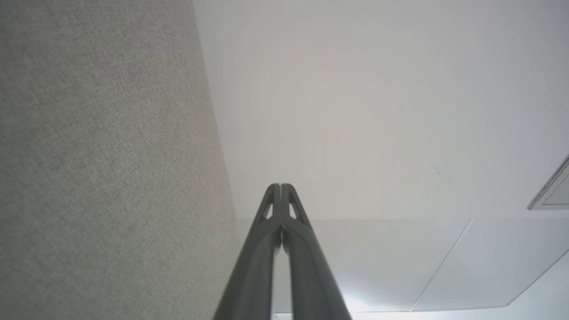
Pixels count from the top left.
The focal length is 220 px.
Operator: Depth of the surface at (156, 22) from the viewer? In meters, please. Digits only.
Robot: 0.205
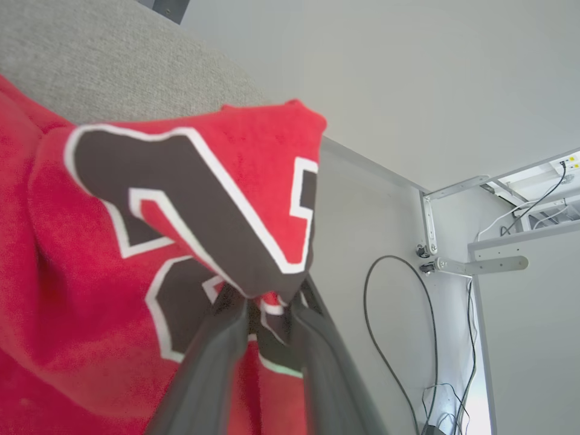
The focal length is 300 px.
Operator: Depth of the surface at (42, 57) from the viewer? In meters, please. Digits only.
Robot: 0.162
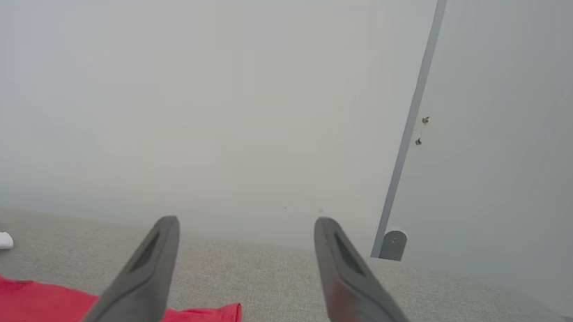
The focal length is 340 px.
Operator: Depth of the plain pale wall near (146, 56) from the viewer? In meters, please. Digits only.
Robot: 0.507
